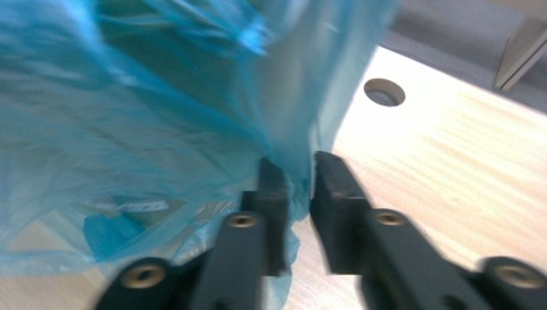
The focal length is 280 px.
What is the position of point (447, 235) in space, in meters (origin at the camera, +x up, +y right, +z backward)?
(-0.068, 0.149, -0.237)

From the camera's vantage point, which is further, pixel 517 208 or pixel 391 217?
pixel 517 208

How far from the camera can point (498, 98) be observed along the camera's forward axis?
1.120ft

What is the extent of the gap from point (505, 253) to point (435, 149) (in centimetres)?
10.9

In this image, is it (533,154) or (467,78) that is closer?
(533,154)

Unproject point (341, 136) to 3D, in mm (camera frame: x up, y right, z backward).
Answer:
(21, 71, -291)

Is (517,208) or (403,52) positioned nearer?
(517,208)

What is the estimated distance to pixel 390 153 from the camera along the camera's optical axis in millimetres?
283

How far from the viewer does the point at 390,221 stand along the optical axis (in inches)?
2.79

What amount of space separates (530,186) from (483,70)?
1468 mm

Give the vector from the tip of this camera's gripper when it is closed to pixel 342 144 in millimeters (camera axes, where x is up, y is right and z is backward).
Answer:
(21, 62, -173)

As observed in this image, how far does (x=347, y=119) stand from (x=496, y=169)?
155 millimetres

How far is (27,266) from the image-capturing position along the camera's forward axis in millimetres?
202

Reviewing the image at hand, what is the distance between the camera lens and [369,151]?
0.924 feet

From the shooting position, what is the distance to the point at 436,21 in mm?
1648

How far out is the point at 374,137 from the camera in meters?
0.292

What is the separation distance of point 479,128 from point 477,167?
0.058 m

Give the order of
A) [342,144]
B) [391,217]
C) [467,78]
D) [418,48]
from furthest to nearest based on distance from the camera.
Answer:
1. [418,48]
2. [467,78]
3. [342,144]
4. [391,217]

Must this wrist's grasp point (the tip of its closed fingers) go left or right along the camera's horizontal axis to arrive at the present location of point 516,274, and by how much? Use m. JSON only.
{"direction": "right", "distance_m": 0.040}

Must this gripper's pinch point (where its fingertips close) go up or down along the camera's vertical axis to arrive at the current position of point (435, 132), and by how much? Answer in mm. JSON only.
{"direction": "up", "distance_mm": 34}

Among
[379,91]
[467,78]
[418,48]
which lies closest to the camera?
[379,91]

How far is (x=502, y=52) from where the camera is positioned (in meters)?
1.508

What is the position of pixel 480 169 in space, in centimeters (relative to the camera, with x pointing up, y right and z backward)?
(-1.4, 20.9, -27.8)

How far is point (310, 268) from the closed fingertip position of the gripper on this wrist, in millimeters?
130

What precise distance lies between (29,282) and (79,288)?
0.036 meters

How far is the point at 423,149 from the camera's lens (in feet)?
0.947

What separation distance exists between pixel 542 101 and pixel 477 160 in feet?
4.744
